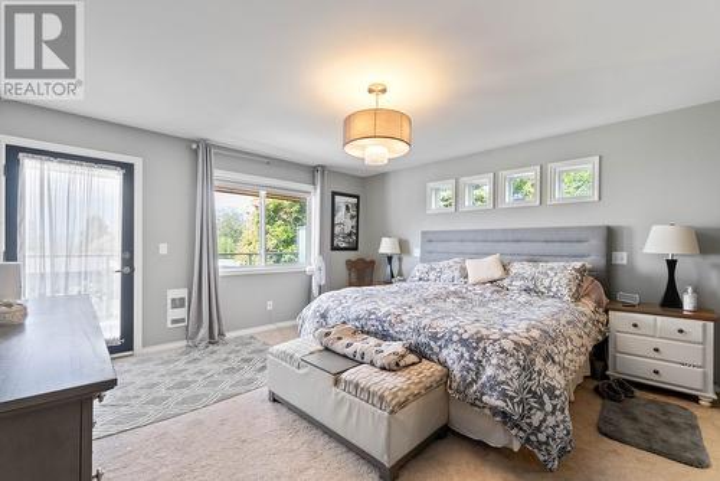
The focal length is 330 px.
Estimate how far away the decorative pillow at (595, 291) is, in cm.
316.2
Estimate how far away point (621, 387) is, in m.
2.801
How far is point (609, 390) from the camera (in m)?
2.770
